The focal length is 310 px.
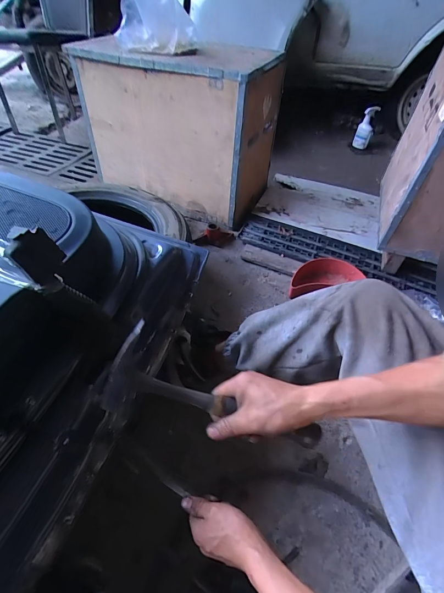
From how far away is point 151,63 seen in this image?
92.6 centimetres

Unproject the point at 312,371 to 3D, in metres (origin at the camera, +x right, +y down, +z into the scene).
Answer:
(0.168, 0.138, 0.569)

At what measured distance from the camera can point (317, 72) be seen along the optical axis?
5.479 ft

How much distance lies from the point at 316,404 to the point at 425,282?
0.96 m

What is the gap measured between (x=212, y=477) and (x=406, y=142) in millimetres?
1150

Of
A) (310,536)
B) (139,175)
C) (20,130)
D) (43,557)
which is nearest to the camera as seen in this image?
(43,557)

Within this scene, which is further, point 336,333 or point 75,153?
point 75,153

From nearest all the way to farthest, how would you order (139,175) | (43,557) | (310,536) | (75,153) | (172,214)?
(43,557) < (310,536) < (172,214) < (139,175) < (75,153)

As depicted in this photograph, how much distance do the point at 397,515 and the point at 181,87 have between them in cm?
112.9

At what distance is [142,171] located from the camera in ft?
4.13

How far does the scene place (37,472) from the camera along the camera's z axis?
456 mm

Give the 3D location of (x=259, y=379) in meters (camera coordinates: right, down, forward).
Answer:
(0.046, 0.101, 0.374)

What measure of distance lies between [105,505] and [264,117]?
1.27 meters

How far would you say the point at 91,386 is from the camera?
0.51 m

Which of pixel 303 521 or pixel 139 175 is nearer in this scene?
pixel 303 521

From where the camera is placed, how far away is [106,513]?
57.2cm

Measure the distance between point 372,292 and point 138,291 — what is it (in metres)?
0.42

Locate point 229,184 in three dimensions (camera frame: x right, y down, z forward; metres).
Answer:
(0.030, -0.418, 1.148)

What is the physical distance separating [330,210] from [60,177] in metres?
1.29

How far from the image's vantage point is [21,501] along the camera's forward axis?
0.43m

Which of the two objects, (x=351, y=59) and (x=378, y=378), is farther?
(x=351, y=59)

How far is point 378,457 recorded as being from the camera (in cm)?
42.4

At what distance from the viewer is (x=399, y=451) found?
401 mm
